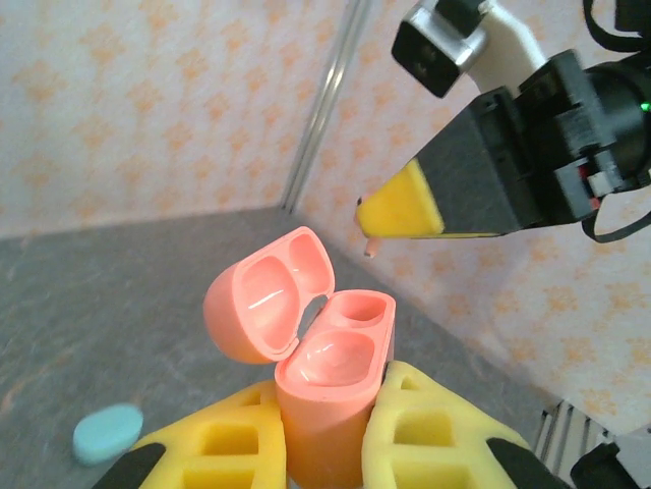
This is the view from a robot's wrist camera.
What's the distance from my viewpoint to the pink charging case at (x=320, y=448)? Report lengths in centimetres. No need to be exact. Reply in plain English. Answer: The range from the camera to the pink charging case at (x=320, y=448) is 7 cm.
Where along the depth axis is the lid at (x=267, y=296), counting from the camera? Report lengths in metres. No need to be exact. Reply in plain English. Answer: The z-distance from the camera to the lid at (x=267, y=296) is 0.09 m.
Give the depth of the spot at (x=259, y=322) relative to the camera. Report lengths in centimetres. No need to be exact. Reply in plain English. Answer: The distance from the camera to the spot at (x=259, y=322) is 9 cm.
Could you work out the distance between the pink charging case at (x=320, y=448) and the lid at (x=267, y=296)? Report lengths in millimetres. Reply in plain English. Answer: Straight-line distance, the pink charging case at (x=320, y=448) to the lid at (x=267, y=296): 34 mm.
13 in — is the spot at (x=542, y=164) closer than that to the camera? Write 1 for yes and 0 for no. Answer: 1
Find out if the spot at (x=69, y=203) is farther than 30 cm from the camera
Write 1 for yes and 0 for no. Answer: 1
